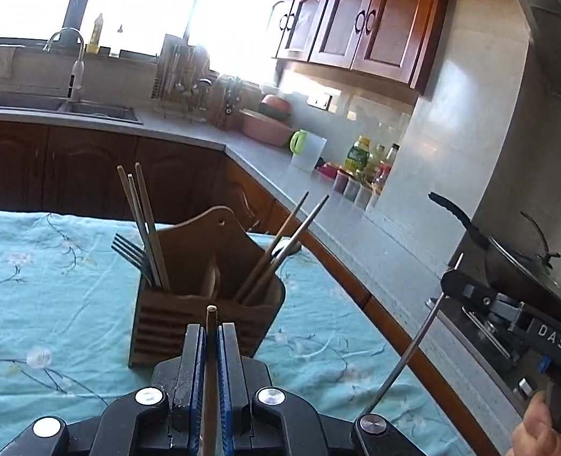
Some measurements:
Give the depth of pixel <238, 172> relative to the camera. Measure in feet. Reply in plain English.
About 4.0 feet from the camera.
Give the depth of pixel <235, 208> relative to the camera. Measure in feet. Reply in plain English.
About 4.0 feet from the camera.
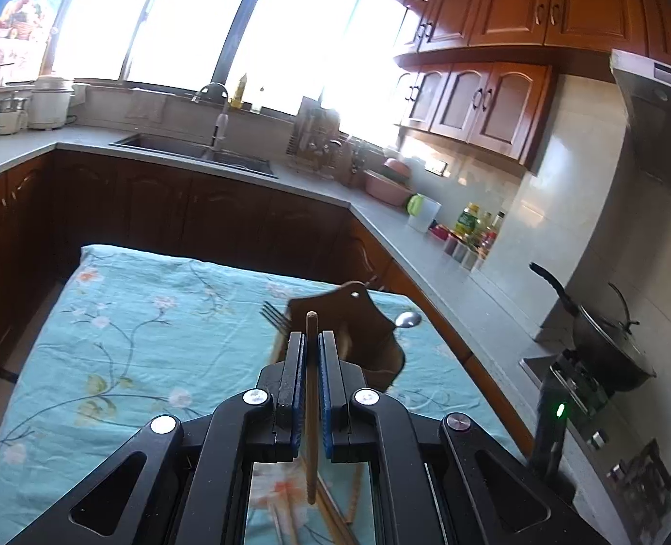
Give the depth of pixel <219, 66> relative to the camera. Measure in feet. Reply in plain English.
About 4.6 feet from the camera.
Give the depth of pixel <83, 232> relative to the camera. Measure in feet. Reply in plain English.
About 3.3 feet from the camera.
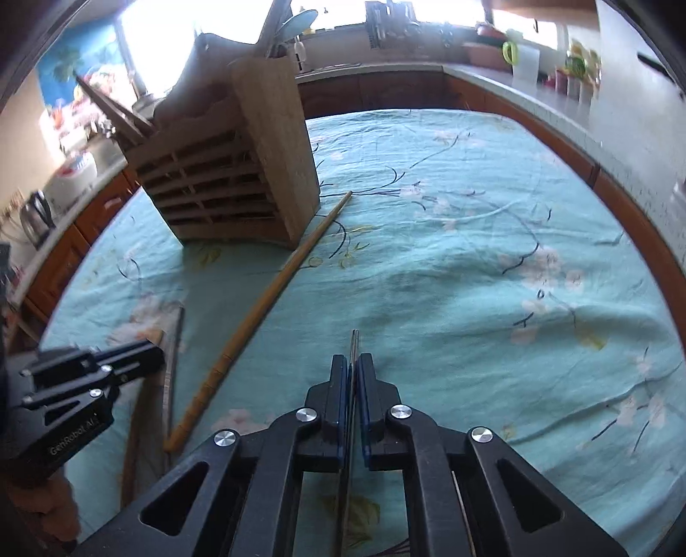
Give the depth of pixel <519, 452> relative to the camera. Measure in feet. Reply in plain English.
About 0.3 feet from the camera.
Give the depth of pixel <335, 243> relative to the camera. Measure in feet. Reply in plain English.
About 0.6 feet from the camera.
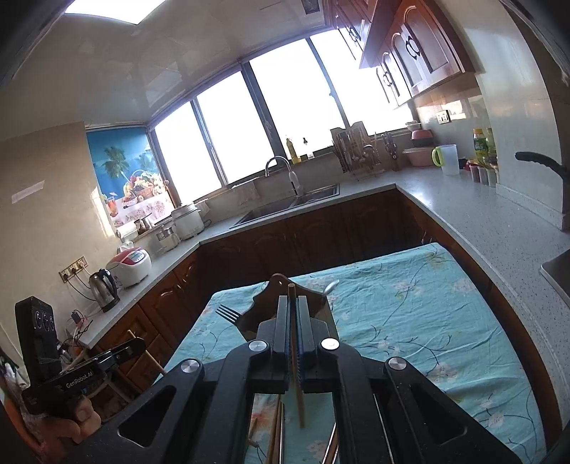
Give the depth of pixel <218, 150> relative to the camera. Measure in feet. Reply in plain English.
About 6.5 feet from the camera.
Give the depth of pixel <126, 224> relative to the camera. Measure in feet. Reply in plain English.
About 4.9 feet from the camera.
